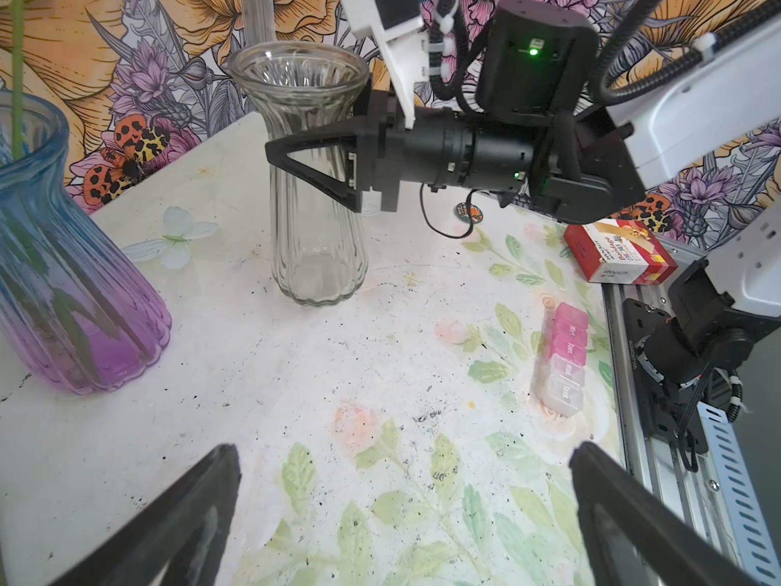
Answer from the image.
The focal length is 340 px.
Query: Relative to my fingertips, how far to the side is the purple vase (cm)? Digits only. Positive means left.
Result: 25.3
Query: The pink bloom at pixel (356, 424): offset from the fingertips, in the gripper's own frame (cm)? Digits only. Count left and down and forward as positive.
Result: (4.7, 19.5, 18.1)
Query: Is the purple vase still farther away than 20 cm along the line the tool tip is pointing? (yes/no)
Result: No.
